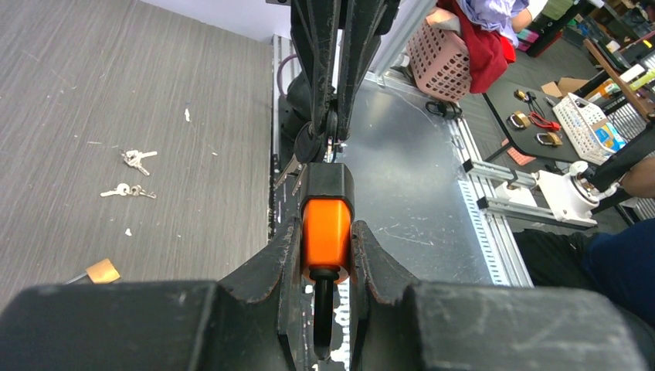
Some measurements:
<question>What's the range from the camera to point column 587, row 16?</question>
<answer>5.672 meters or so.</answer>
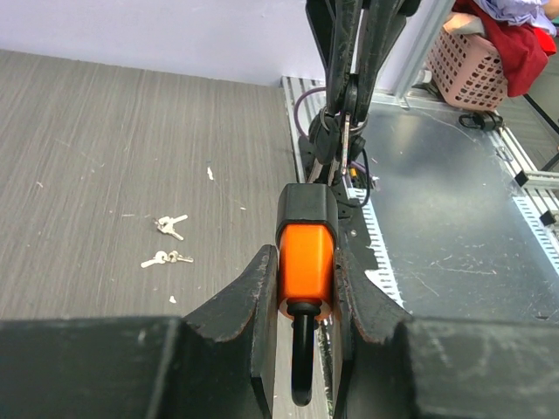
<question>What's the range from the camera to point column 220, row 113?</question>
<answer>0.763 meters or so.</answer>
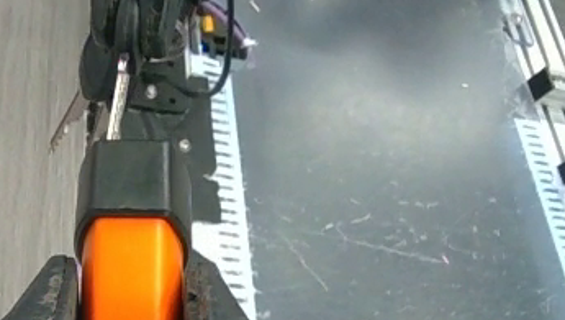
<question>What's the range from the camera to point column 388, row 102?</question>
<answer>0.748 meters or so.</answer>
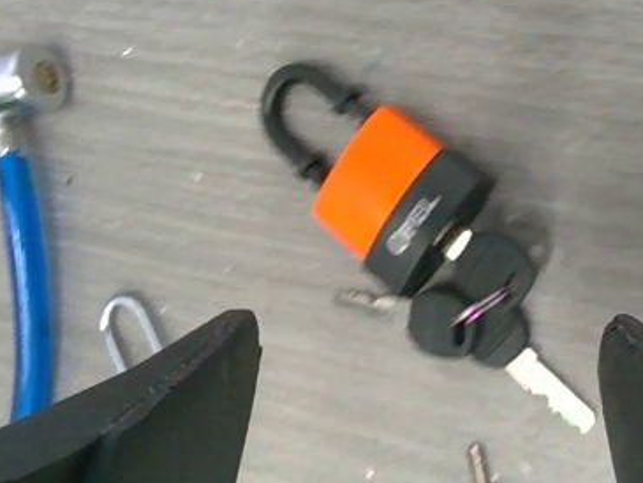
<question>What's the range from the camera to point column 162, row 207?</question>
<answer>0.295 meters or so.</answer>
